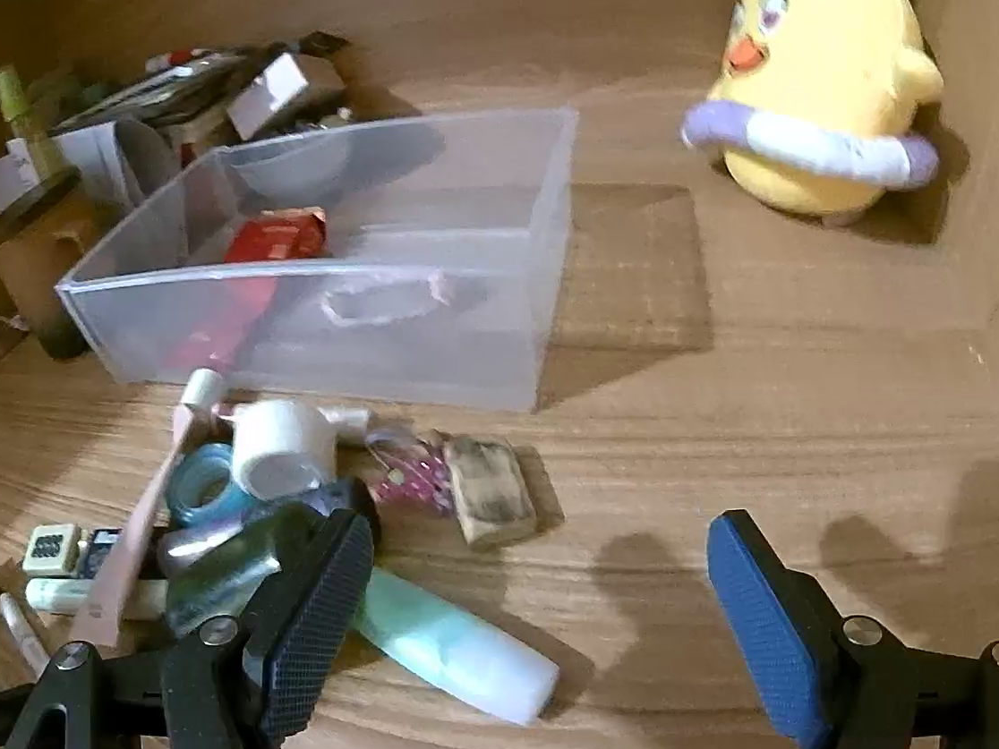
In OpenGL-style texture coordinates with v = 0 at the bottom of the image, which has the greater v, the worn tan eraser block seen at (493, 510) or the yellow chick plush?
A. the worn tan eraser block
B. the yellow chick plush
B.
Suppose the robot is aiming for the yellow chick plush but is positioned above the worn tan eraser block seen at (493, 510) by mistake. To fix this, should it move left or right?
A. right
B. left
A.
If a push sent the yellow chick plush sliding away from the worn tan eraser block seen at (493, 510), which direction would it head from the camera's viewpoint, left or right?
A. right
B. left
A.
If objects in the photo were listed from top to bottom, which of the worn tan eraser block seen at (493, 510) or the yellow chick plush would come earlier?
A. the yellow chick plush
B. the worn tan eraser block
A.
